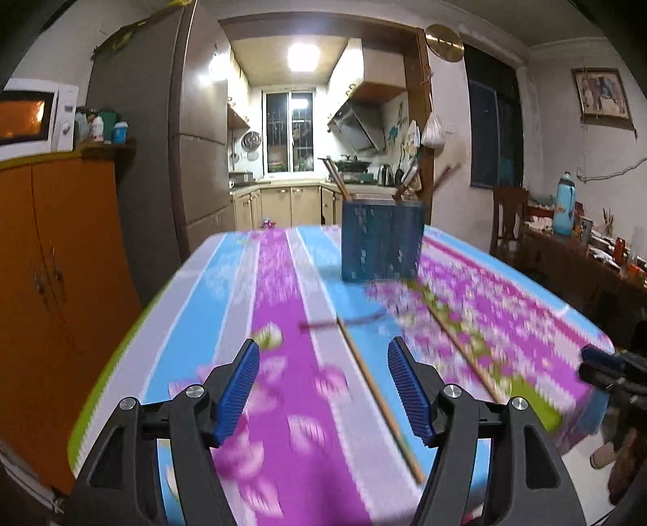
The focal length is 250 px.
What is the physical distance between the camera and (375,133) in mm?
2133

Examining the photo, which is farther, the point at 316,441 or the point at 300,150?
the point at 300,150

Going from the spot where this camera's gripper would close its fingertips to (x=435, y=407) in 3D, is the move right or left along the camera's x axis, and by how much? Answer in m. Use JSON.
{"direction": "right", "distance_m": 0.036}

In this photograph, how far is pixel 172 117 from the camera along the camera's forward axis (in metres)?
0.644

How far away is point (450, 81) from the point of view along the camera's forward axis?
3.976ft

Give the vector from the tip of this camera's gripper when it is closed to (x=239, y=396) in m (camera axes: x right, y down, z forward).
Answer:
(-0.031, 0.011, -0.047)

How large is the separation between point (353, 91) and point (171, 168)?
173.4cm

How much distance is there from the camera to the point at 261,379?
0.229 metres

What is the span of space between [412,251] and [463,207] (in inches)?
61.93

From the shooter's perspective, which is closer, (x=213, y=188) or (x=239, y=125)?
(x=213, y=188)

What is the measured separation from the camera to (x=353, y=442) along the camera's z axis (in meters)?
0.166

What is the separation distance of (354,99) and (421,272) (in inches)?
86.38

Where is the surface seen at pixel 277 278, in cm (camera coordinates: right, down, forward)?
(-8.1, 0.5, 44.5)

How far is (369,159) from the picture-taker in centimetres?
256.7

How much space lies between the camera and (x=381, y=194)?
178.6cm

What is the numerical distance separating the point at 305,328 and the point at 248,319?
0.271ft

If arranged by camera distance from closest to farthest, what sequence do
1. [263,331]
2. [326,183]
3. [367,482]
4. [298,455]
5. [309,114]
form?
1. [367,482]
2. [298,455]
3. [263,331]
4. [326,183]
5. [309,114]

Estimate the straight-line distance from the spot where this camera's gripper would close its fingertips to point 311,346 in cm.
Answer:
15.6

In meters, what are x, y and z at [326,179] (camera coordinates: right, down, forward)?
(0.042, -1.182, 2.894)

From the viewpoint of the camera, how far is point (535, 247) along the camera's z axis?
2.884 ft

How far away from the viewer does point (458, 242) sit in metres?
0.674

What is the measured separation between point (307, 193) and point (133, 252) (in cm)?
256.2

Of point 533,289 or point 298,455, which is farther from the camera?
point 533,289

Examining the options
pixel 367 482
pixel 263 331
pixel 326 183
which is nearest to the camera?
pixel 367 482

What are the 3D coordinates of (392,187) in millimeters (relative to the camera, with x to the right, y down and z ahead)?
(593, -753, 1971)

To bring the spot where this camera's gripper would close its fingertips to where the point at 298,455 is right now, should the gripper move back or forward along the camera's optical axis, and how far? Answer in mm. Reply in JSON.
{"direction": "forward", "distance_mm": 24}

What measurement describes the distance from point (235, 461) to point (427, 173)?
178.1 cm
